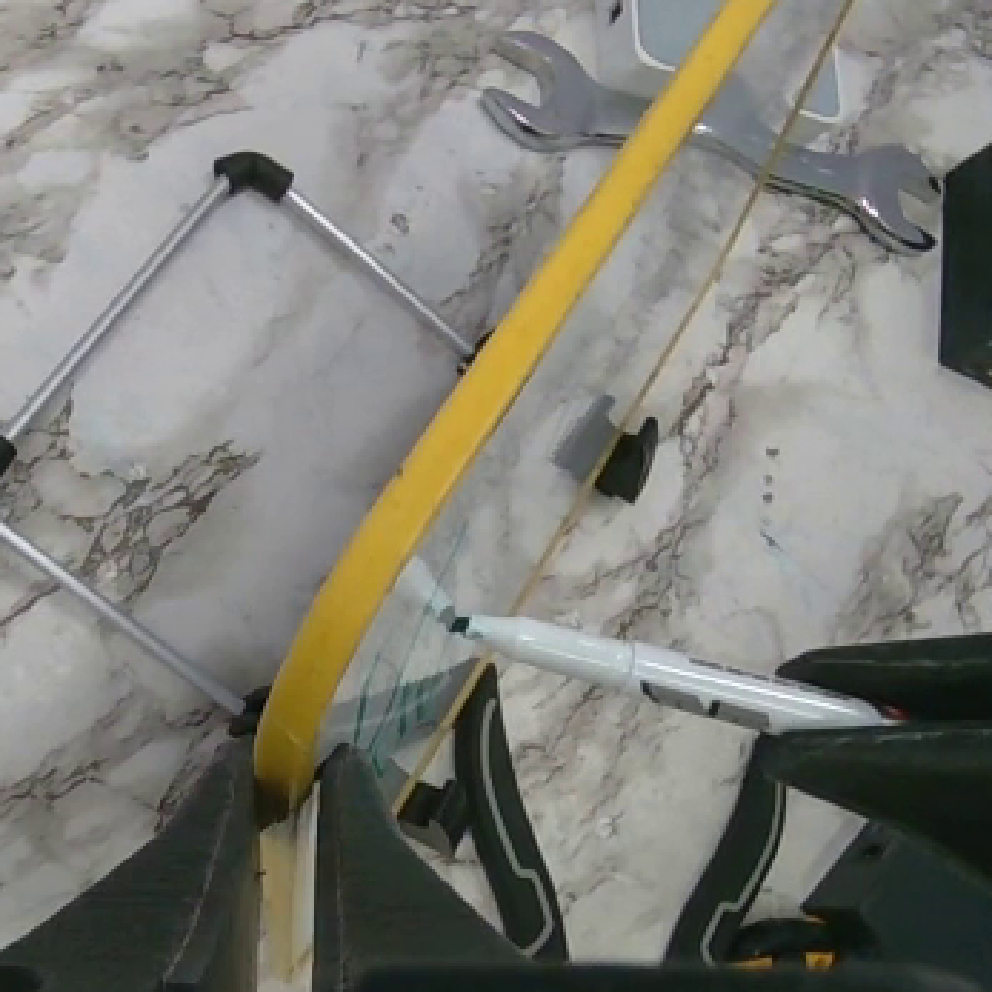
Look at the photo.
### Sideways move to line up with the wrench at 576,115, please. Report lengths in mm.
92 millimeters right.

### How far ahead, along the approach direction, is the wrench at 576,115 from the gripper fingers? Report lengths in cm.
32.8 centimeters in the pointing direction.

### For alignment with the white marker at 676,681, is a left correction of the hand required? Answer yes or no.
no

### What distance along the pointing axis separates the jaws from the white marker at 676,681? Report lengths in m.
About 0.037 meters, forward only.

